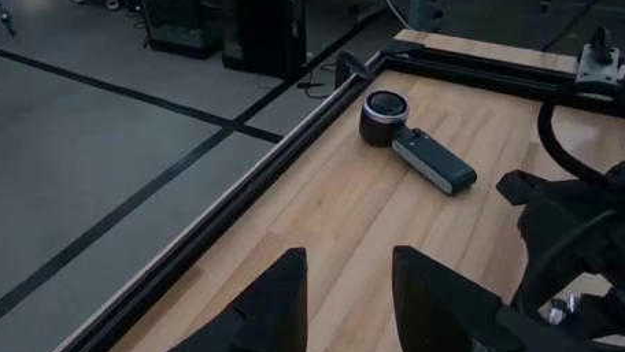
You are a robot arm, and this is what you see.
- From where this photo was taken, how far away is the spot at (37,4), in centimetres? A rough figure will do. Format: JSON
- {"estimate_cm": 376}
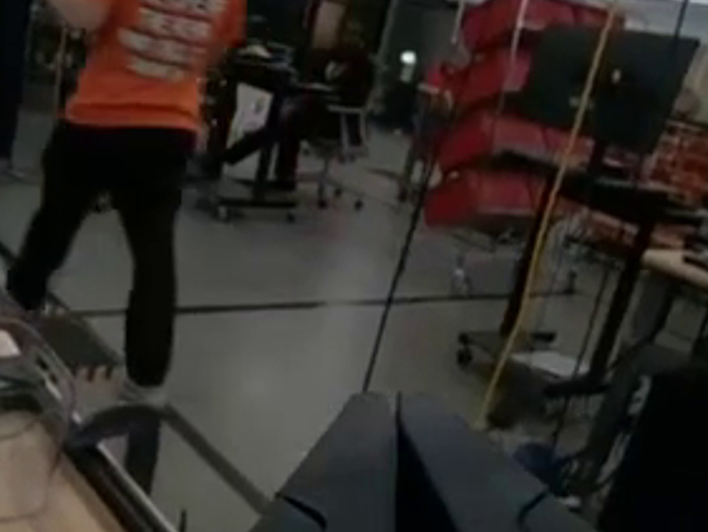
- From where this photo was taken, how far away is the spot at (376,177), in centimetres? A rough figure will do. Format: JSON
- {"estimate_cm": 533}
